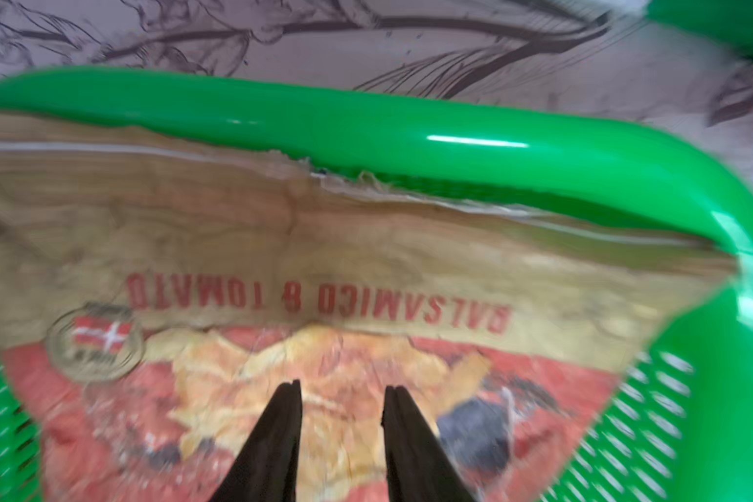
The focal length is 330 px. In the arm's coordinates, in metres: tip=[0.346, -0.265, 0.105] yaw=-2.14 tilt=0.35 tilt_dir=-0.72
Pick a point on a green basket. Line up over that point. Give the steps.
Green basket: at (677, 453)
Going straight down, the gripper lands at: (340, 346)
Error right in the picture ≈ 0.110 m
Error up in the picture ≈ -0.025 m
Picture right, in the arm's axes = (cos(yaw), sin(yaw)) = (cos(-2.14), sin(-2.14)) = (-0.539, -0.842)
Picture up, in the arm's axes = (-sin(yaw), cos(yaw)) = (0.842, -0.539)
Move = error right × picture right + error up × picture up = 0.110 × (-0.539, -0.842) + (-0.025) × (0.842, -0.539) = (-0.080, -0.079) m
Goal = tip + move = (0.346, -0.265) + (-0.080, -0.079) = (0.266, -0.344) m
Distance to move = √((-0.080)² + (-0.079)²) = 0.112 m
Already lined up (within 0.02 m)? 0.112 ≥ 0.02, so no
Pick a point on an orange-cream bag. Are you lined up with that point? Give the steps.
Orange-cream bag: at (175, 274)
Going straight down, the gripper lands at: (340, 346)
Error right in the picture ≈ -0.053 m
Error up in the picture ≈ 0.031 m
Picture right, in the arm's axes = (cos(yaw), sin(yaw)) = (cos(-2.14), sin(-2.14)) = (-0.539, -0.842)
Picture up, in the arm's axes = (-sin(yaw), cos(yaw)) = (0.842, -0.539)
Move = error right × picture right + error up × picture up = -0.053 × (-0.539, -0.842) + 0.031 × (0.842, -0.539) = (0.055, 0.028) m
Goal = tip + move = (0.346, -0.265) + (0.055, 0.028) = (0.401, -0.237) m
Distance to move = √(0.055² + 0.028²) = 0.062 m
Lined up (within 0.02 m)? 0.062 ≥ 0.02, so no
